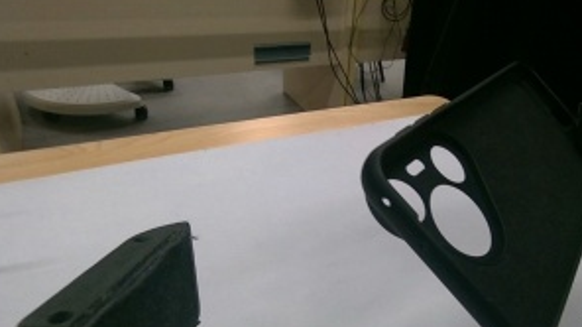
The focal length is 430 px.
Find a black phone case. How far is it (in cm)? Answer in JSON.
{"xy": [531, 184], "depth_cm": 19.4}
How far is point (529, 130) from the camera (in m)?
0.22
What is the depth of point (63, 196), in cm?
34.8
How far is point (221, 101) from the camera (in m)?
2.00
